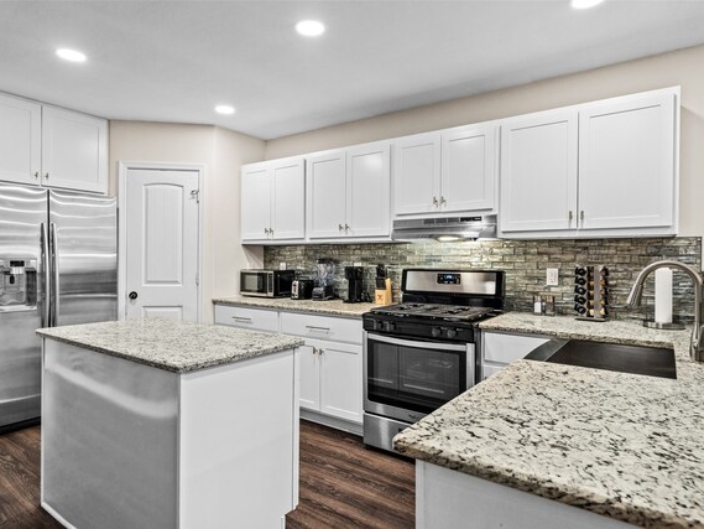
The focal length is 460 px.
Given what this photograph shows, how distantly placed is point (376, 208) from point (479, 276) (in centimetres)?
94

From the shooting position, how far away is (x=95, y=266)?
3.80 meters

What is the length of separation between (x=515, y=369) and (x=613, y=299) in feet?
6.23

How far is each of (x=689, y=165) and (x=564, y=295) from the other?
103cm

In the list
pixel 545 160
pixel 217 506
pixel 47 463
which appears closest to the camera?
pixel 217 506

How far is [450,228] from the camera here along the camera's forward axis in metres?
3.15

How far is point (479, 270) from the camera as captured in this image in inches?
131

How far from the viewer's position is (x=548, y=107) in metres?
3.18

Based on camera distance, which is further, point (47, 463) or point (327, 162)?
point (327, 162)

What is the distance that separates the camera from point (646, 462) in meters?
0.77

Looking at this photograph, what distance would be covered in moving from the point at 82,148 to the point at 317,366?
2723mm

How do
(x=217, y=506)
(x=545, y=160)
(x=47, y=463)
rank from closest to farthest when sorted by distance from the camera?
1. (x=217, y=506)
2. (x=47, y=463)
3. (x=545, y=160)

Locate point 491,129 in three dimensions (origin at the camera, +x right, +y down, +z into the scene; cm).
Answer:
(93, -90, 306)

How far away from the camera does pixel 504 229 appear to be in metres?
3.02

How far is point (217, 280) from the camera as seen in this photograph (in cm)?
428

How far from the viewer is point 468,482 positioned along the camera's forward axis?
801mm

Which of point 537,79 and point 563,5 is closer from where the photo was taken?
point 563,5

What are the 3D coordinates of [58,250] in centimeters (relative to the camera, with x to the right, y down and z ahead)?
(-233, -11, 355)

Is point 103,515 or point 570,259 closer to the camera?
point 103,515

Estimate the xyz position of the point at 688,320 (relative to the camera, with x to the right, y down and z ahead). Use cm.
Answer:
(196, 32, 271)

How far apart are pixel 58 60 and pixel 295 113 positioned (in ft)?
5.69

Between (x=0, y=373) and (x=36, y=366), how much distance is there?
0.75 ft

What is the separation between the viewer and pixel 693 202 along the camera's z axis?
8.90 ft
